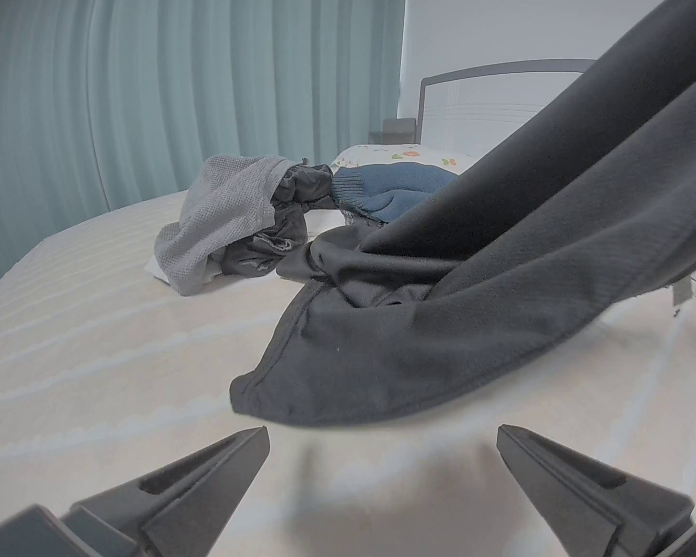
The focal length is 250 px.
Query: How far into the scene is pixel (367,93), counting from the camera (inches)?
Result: 52.2 in, roughly.
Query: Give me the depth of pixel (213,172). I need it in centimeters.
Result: Depth: 29.3 cm.
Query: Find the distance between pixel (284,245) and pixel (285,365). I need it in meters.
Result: About 0.181 m, straight-line.
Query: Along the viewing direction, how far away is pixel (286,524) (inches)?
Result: Roughly 3.3 in.
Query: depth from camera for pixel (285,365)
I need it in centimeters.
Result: It's about 16.7 cm away.
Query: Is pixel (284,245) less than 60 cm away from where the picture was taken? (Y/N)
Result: Y
